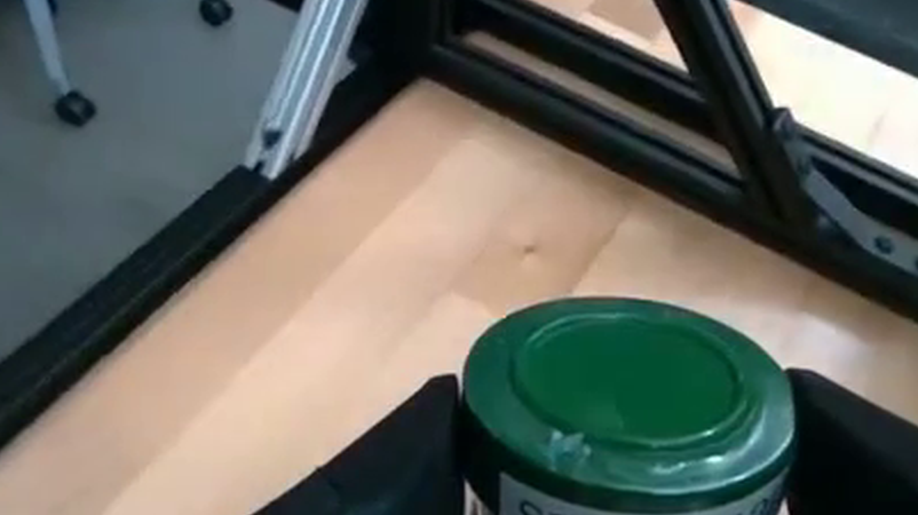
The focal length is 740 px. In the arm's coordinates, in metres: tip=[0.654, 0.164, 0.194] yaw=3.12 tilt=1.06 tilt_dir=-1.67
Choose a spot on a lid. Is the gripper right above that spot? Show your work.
Lid: at (626, 403)
Spot straight below the gripper: (608, 417)
Offset right in the image ≈ -0.002 m
Offset up in the image ≈ -0.008 m
Image right, in the arm's axes = (cos(yaw), sin(yaw)) = (cos(3.12), sin(3.12)) = (-1.000, 0.022)
Image up, in the arm's axes = (-sin(yaw), cos(yaw)) = (-0.022, -1.000)
Move = offset right · image right + offset up · image up = -0.002 · (-1.000, 0.022) + (-0.008) · (-0.022, -1.000) = (0.002, 0.008) m
Target = tip + move = (0.654, 0.164) + (0.002, 0.008) = (0.656, 0.172) m
Distance to move = √(0.002² + 0.008²) = 0.008 m
Lined up (within 0.02 m)? 0.008 < 0.02, so yes
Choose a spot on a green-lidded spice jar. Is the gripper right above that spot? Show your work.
Green-lidded spice jar: at (626, 479)
Spot straight below the gripper: (608, 417)
Offset right in the image ≈ -0.004 m
Offset up in the image ≈ -0.019 m
Image right, in the arm's axes = (cos(yaw), sin(yaw)) = (cos(3.12), sin(3.12)) = (-1.000, 0.022)
Image up, in the arm's axes = (-sin(yaw), cos(yaw)) = (-0.022, -1.000)
Move = offset right · image right + offset up · image up = -0.004 · (-1.000, 0.022) + (-0.019) · (-0.022, -1.000) = (0.004, 0.019) m
Target = tip + move = (0.654, 0.164) + (0.004, 0.019) = (0.658, 0.183) m
Distance to move = √(0.004² + 0.019²) = 0.019 m
Lined up (within 0.02 m)? 0.019 < 0.02, so yes
